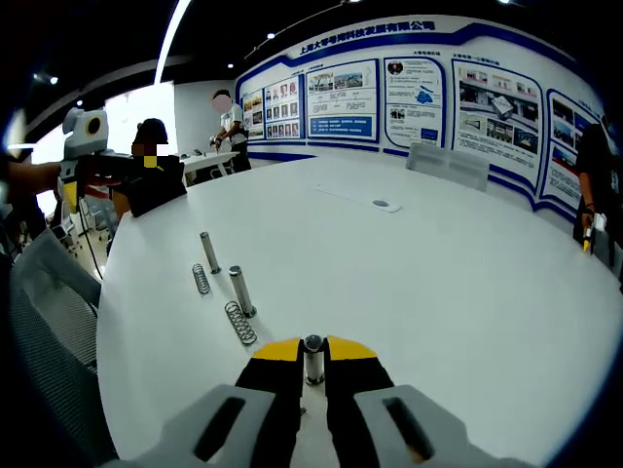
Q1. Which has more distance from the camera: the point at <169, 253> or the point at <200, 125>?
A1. The point at <200, 125>

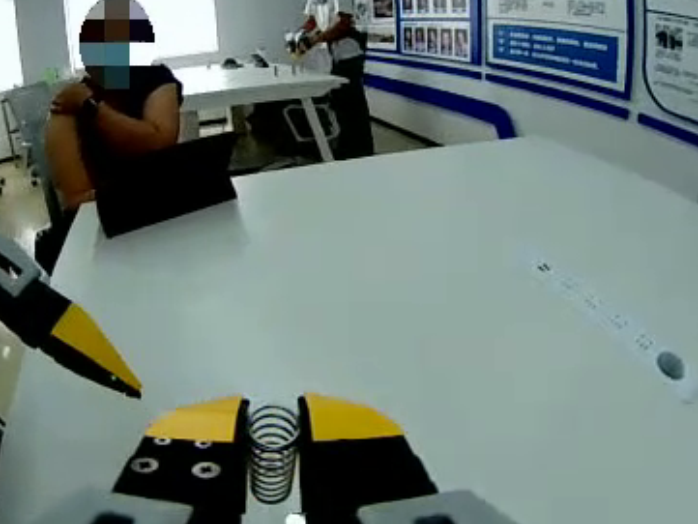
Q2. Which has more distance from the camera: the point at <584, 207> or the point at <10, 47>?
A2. The point at <10, 47>

